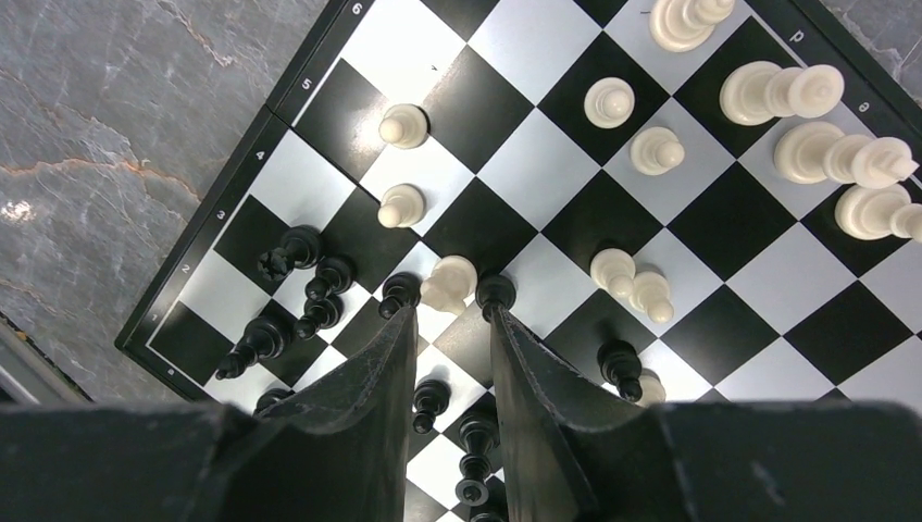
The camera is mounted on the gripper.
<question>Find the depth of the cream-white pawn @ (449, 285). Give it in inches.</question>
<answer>about 6.8 in</answer>
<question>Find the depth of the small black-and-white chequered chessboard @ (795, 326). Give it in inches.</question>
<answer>about 6.8 in</answer>
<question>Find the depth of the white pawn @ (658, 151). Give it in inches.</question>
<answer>about 6.1 in</answer>
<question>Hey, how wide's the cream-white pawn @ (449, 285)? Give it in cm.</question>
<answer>about 1.7 cm</answer>
